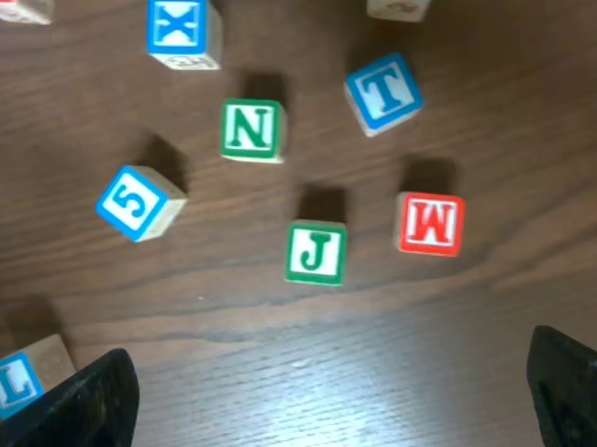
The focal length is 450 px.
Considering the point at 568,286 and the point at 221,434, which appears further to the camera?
the point at 221,434

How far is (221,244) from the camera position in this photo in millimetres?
264

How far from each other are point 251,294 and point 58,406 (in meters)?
0.192

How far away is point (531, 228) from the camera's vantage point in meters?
0.244

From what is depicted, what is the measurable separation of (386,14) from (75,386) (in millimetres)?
230

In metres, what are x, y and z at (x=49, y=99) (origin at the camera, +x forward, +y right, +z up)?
(0.268, -0.148, 0.074)

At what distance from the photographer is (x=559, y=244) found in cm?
24.3

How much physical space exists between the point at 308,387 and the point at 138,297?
11.5cm

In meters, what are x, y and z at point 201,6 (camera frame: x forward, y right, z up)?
(0.225, -0.049, 0.110)

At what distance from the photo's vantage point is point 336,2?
247 mm

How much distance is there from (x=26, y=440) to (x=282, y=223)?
0.199m

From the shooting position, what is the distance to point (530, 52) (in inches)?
9.36

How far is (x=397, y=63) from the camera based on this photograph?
216 millimetres

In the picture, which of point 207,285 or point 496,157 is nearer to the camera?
point 496,157

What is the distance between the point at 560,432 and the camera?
82mm

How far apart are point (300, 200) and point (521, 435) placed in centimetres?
18.8

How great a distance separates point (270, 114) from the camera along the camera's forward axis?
0.225 meters

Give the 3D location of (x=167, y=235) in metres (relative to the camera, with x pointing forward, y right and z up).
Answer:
(0.267, -0.077, -0.007)

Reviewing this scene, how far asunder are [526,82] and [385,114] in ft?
0.293

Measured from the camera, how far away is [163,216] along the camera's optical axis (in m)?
0.245

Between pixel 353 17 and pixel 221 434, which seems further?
pixel 221 434
